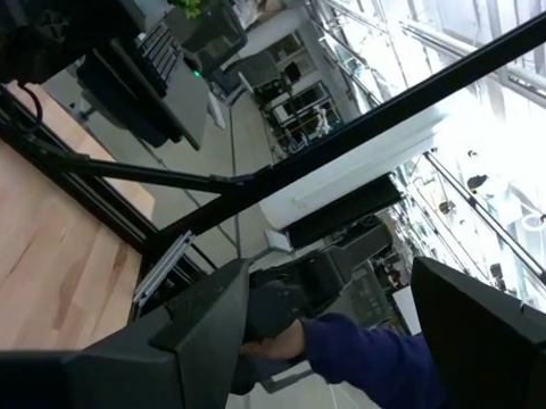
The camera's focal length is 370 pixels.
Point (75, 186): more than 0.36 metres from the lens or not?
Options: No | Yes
Yes
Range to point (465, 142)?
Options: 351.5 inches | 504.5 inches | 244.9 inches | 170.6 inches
170.6 inches
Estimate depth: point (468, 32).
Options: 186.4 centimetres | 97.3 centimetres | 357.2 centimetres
357.2 centimetres
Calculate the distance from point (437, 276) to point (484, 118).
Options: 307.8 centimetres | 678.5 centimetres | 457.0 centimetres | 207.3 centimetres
457.0 centimetres
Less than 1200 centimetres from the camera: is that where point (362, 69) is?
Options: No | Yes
Yes
